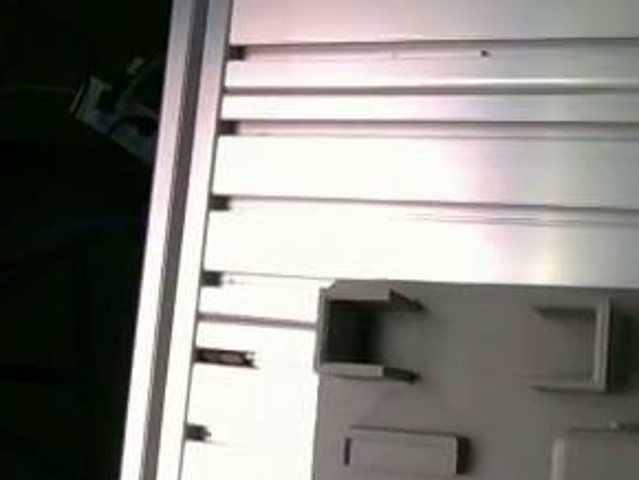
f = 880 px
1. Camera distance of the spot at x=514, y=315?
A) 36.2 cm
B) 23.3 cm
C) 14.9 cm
A) 36.2 cm
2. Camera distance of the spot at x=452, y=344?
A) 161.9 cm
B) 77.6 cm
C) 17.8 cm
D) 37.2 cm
D) 37.2 cm
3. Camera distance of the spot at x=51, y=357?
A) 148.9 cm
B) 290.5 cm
A) 148.9 cm
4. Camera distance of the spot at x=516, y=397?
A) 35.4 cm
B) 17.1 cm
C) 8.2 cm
A) 35.4 cm
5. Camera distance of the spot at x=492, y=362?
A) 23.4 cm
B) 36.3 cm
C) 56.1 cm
B) 36.3 cm
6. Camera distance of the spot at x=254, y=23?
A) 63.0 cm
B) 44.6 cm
B) 44.6 cm
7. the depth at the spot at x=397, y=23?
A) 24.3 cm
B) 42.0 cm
B) 42.0 cm
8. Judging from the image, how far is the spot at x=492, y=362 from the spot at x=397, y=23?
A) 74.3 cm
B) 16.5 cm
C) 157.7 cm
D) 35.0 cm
B) 16.5 cm
